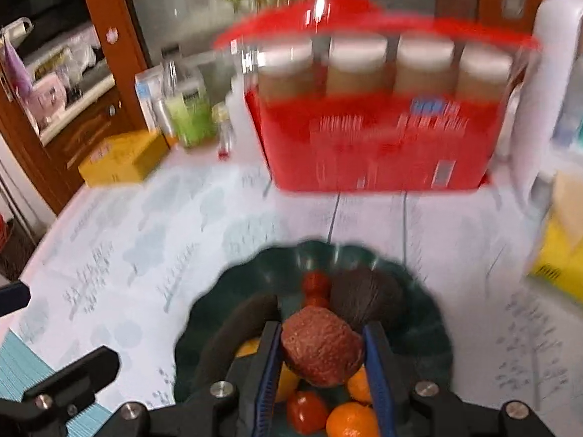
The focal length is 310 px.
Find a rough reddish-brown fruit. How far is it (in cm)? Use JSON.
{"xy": [322, 350], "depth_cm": 10.3}
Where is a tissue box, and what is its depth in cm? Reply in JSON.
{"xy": [126, 157], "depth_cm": 44.0}
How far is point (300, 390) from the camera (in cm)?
22.3
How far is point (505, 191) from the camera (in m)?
0.367
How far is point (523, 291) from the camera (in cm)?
27.6
